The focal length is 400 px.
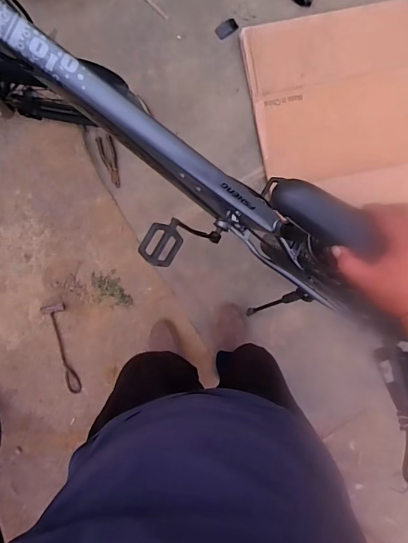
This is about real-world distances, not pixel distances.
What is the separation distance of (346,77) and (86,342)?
3.787 feet

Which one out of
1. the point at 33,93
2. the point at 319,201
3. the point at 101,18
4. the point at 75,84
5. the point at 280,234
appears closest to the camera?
the point at 319,201

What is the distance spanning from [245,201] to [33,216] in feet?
2.808

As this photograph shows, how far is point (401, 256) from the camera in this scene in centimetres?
43.3

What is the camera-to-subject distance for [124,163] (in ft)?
4.136

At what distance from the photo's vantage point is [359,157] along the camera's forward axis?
125.3 cm

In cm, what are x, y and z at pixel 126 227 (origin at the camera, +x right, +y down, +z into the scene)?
(-24.6, -14.1, 128.7)

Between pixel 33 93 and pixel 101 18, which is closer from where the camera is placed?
pixel 33 93

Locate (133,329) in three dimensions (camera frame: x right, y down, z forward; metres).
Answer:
(-0.230, 0.191, 1.316)

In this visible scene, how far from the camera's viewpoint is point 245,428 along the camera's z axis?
0.430 metres

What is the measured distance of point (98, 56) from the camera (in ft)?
4.047

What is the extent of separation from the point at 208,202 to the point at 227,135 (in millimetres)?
478

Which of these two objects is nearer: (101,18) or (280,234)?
(280,234)

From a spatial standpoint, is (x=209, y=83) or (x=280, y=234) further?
(x=209, y=83)

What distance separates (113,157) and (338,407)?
1080mm

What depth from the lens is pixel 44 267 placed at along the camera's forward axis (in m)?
1.306

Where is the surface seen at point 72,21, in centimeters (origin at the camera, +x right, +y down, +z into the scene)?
(-39.7, -75.7, 122.0)

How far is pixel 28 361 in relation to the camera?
1.311 metres

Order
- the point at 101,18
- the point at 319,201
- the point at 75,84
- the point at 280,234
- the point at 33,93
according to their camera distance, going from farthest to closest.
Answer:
the point at 101,18
the point at 33,93
the point at 280,234
the point at 75,84
the point at 319,201

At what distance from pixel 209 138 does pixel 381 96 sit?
0.533 metres

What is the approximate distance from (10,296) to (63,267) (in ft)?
0.653

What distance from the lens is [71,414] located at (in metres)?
1.315

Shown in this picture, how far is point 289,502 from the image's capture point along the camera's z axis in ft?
0.982
